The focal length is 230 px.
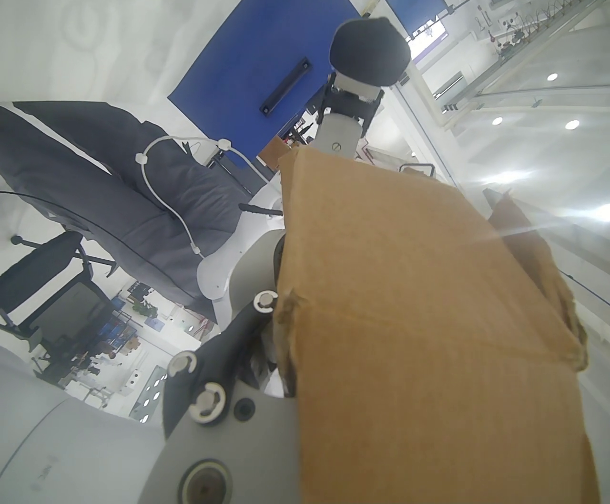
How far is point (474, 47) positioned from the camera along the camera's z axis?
4.467 metres

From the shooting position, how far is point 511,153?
167.69 inches

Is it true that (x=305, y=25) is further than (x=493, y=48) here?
No

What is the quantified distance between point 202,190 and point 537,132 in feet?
19.756

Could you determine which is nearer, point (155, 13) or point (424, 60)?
point (155, 13)

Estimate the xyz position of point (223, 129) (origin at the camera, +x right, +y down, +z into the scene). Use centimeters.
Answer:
(-16.4, -27.5, 50.7)

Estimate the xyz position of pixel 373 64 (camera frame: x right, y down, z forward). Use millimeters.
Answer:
(59, -141, 166)

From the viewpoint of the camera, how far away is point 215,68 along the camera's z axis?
1.396ft

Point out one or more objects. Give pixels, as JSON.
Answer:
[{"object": "carton", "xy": [419, 311]}]

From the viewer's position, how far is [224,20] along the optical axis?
1.210 ft

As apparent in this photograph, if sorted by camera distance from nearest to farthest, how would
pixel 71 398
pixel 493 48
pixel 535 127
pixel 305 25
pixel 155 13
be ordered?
pixel 155 13 → pixel 71 398 → pixel 305 25 → pixel 535 127 → pixel 493 48

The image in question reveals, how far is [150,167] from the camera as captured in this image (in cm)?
59.6

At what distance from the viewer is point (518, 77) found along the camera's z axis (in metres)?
4.137

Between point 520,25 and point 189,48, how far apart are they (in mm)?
6741

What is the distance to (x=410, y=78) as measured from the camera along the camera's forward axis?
4795 millimetres

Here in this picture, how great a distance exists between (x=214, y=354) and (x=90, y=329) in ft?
7.354

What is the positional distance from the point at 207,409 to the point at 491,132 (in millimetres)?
6784

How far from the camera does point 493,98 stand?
14.829ft
